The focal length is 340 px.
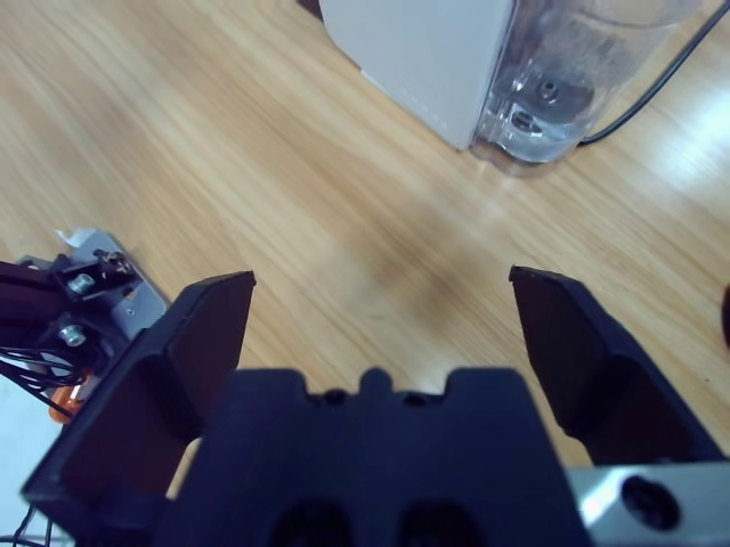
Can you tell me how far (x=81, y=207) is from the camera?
31.3 centimetres

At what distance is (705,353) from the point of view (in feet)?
0.81

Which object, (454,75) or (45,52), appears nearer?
(454,75)

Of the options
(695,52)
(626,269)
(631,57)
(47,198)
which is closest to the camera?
(631,57)

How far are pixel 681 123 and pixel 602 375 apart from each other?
0.33m

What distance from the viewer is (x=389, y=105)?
30.4 cm

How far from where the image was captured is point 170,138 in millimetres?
317

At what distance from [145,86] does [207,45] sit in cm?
7.3

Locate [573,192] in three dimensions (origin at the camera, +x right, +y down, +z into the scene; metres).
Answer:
(0.162, -0.080, 0.276)

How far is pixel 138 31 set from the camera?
0.34 m

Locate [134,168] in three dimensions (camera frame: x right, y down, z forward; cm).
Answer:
(-22.5, -11.4, 31.5)

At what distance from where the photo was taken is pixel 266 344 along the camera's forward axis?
0.906ft

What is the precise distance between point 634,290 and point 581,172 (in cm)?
10.3

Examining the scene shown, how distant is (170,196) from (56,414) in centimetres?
19.6

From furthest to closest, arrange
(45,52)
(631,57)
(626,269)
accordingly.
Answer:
(45,52)
(626,269)
(631,57)

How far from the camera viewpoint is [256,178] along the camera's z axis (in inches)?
11.91

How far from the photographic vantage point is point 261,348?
27.6 centimetres

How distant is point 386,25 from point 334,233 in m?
0.15

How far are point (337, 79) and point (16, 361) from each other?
0.34 m

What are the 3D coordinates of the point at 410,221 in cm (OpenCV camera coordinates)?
(3.0, -5.7, 28.4)

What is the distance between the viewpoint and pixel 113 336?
0.27 m

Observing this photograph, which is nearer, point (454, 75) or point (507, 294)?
point (454, 75)

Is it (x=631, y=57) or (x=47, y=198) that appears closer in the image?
(x=631, y=57)
